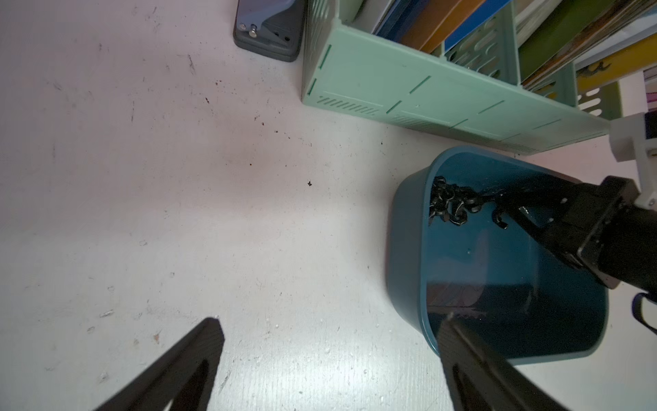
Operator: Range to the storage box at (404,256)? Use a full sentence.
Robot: Relative to the camera, the storage box at (404,256) sits at a depth of 18.9 centimeters.
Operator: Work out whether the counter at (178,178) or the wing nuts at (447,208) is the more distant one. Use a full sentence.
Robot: Between the counter at (178,178) and the wing nuts at (447,208), the one lying at greater depth is the wing nuts.
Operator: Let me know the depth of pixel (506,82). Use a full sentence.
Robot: Seen from the camera, pixel (506,82) lies at a depth of 19.5 centimeters.
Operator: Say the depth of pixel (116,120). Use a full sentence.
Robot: Pixel (116,120) sits 16.9 centimeters from the camera.
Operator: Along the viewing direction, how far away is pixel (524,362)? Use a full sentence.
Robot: Pixel (524,362) is at a depth of 19.4 centimeters.
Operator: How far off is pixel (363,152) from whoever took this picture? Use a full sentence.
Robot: From the viewpoint of this photo, pixel (363,152) is 23.4 centimeters away.
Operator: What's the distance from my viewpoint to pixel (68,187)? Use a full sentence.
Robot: The camera's distance to pixel (68,187) comes out to 15.6 centimeters.
